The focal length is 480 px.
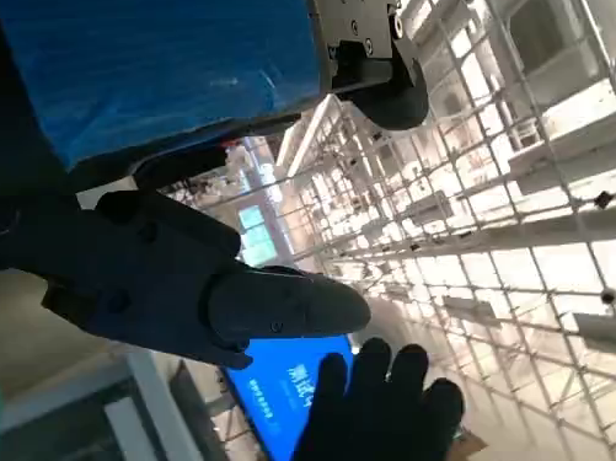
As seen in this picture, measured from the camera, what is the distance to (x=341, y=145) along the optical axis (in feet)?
19.727

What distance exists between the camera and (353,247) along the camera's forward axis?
5939mm

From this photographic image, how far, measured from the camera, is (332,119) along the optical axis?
6039mm

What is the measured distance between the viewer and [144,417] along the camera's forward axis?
1.101 m

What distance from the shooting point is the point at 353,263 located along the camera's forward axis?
595.3 centimetres

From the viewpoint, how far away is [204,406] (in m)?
1.311

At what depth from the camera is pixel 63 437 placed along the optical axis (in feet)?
4.470

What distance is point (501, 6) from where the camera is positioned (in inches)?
121.01

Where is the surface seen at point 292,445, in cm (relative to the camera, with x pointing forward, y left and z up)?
(131.2, 4.3, -59.0)

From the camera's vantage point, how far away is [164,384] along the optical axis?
1101 mm
